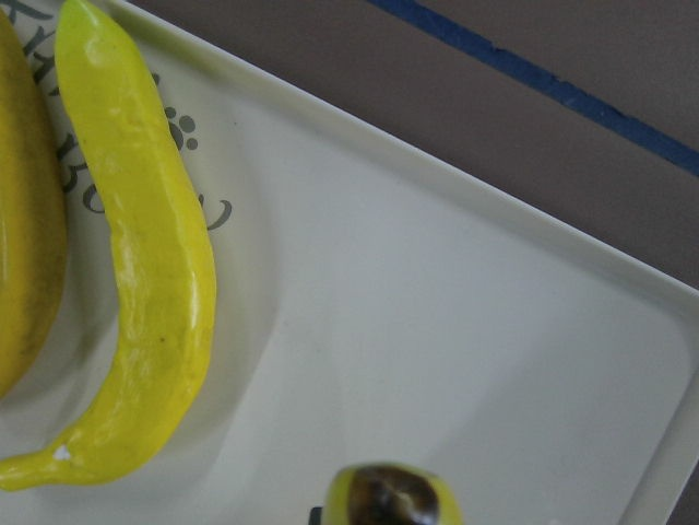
<question>Depth reading at the surface at (513, 284)?</question>
<answer>22.8 centimeters</answer>
<question>I'd like the distance from the camera to the surface at (69, 498).</question>
<answer>22.5 centimeters</answer>
<question>What depth would a depth sensor at the camera report for the surface at (541, 76)?</question>
<answer>22.5 centimeters</answer>
<question>Along the viewing direction, how far away is the surface at (374, 53)?</question>
<answer>22.2 centimeters</answer>
<question>what is distance of the surface at (310, 392) to the camera</question>
<answer>22.7 centimeters</answer>
<question>Tell me the distance from the viewpoint to the surface at (201, 312).</question>
<answer>19.9 centimeters</answer>
<question>Can you estimate how far the surface at (201, 312) is from the surface at (513, 284)?</question>
<answer>13.5 centimeters</answer>
